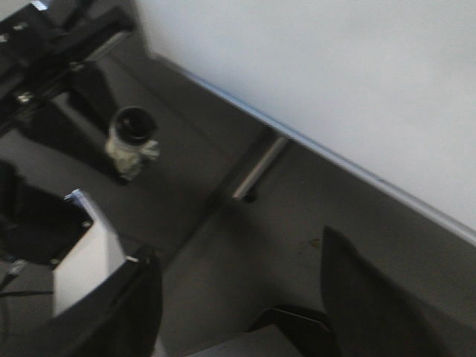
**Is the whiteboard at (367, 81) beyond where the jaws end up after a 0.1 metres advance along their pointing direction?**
Yes.

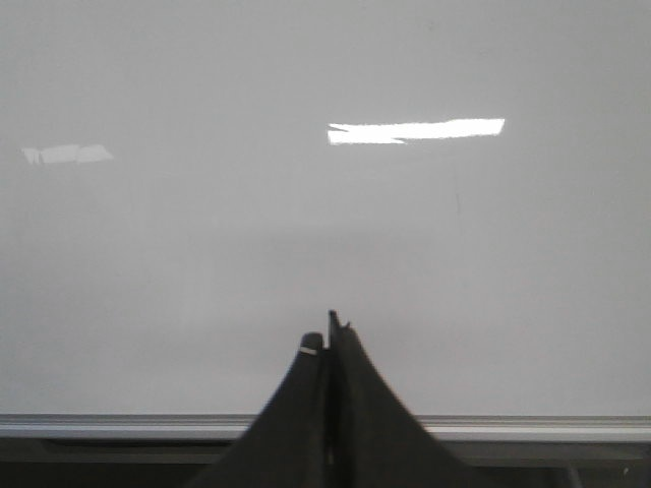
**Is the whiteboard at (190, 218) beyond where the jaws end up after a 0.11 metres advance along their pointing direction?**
Yes.

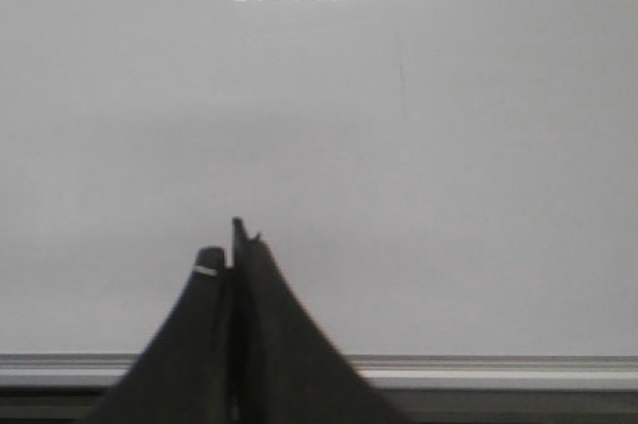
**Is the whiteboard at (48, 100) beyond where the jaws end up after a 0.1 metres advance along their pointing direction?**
Yes.

